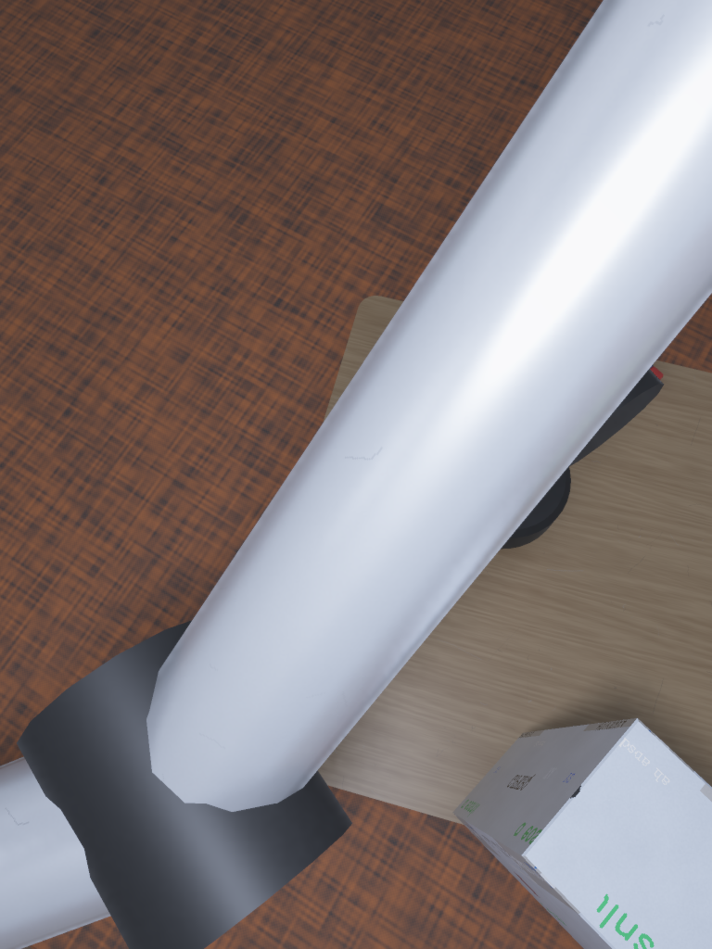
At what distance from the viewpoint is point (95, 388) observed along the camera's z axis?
54.7cm

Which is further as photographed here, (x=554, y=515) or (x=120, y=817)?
(x=554, y=515)

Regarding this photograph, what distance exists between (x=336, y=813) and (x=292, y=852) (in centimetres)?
2.1

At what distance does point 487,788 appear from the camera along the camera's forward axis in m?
0.42

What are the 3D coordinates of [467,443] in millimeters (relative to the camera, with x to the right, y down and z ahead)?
(20, -6, 143)

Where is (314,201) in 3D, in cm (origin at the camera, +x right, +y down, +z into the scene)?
(-3.1, -20.3, 59.7)

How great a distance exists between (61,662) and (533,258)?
0.44 meters

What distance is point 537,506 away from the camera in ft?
1.58

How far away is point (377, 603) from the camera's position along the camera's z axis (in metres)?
0.16

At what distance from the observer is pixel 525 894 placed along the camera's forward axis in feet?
1.46

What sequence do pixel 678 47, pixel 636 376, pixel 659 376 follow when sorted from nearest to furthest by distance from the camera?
pixel 678 47
pixel 636 376
pixel 659 376

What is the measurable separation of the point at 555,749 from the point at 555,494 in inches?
6.79

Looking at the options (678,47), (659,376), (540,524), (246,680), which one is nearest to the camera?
(678,47)

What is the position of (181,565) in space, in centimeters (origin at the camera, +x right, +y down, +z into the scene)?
(-11.0, 5.8, 50.7)

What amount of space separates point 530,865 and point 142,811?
0.14 metres

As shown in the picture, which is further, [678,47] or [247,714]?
[247,714]

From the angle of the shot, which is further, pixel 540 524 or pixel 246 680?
pixel 540 524

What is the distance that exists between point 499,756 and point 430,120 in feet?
1.52

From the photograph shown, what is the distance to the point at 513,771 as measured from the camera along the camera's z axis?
0.40 m

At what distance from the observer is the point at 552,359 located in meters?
0.14

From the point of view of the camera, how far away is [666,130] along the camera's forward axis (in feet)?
0.40

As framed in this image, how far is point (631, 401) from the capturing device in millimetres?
328

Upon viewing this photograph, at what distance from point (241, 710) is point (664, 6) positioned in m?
0.15
